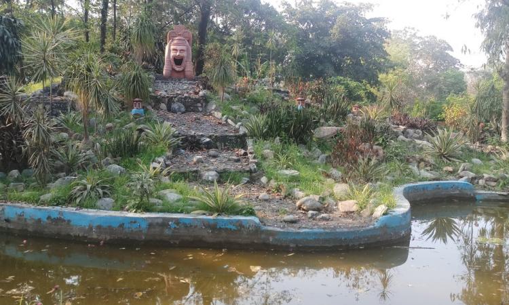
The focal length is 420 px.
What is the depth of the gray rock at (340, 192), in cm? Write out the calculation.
Edge pixels: (332, 191), (349, 191)
Actual size: about 26.0 cm
Size in the image = 349 - 332 = 17 px
Distance from the camera = focal length * actual size / size in the image = 420 * 26.0 / 17 = 642.4 cm
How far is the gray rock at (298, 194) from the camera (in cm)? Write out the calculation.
Edge pixels: (290, 194), (306, 194)
Actual size: about 23.4 cm
Size in the image = 306 - 290 = 16 px
Distance from the camera = focal length * actual size / size in the image = 420 * 23.4 / 16 = 614.2 cm
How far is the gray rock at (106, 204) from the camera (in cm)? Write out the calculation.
Edge pixels: (96, 203), (114, 203)
Actual size: about 23.6 cm
Size in the image = 114 - 96 = 18 px
Distance from the camera = focal length * actual size / size in the image = 420 * 23.6 / 18 = 550.7 cm
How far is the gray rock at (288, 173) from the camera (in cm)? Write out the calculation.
Edge pixels: (278, 173), (299, 173)
Actual size: about 36.5 cm
Size in the image = 299 - 278 = 21 px
Distance from the camera = focal length * actual size / size in the image = 420 * 36.5 / 21 = 730.0 cm
